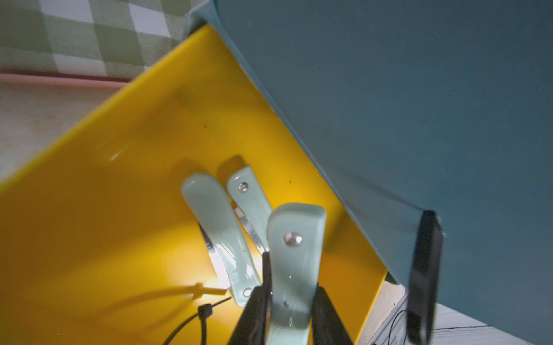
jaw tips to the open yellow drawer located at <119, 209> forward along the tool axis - 27 mm.
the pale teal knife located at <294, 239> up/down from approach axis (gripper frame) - Up 37 mm.
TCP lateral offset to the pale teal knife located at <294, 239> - Right 4 mm.
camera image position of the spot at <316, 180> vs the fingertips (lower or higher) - Higher.
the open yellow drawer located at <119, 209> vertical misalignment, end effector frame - Up 27 mm.
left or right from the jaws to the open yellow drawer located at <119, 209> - Left.
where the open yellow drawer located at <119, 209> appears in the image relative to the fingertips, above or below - Above.
